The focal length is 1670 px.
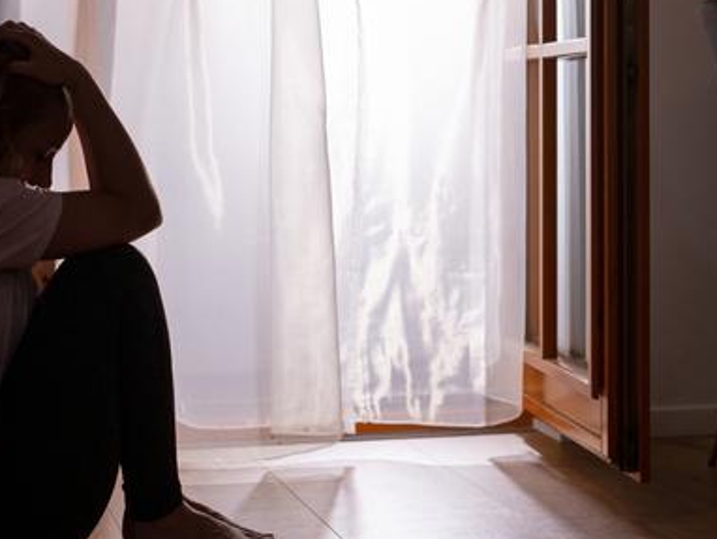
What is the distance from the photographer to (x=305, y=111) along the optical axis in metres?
3.23

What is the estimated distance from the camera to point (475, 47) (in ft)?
11.1

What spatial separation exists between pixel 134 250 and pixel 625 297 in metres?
1.01

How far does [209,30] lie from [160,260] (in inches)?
18.1

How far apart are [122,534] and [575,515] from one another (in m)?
0.75

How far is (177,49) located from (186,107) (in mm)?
115

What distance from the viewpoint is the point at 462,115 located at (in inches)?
134

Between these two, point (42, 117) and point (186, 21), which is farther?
point (186, 21)

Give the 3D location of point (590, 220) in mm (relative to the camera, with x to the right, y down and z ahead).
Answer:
(433, -91, 3111)

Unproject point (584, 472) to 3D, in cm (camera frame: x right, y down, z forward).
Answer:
(43, 38, 317)

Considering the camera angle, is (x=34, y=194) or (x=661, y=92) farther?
(x=661, y=92)

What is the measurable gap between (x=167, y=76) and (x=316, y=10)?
317 mm

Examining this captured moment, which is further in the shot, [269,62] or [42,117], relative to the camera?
[269,62]

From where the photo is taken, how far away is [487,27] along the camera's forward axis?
11.1ft

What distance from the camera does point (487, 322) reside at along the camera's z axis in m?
3.43

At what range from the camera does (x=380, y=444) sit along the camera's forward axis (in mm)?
3545

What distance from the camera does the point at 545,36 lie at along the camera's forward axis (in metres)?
3.37

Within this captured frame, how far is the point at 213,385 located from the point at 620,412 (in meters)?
0.82

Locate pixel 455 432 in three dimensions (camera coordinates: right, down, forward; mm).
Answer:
(209, 353, 3619)

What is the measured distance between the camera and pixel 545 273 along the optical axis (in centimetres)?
339

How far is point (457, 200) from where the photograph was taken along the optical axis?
342 cm
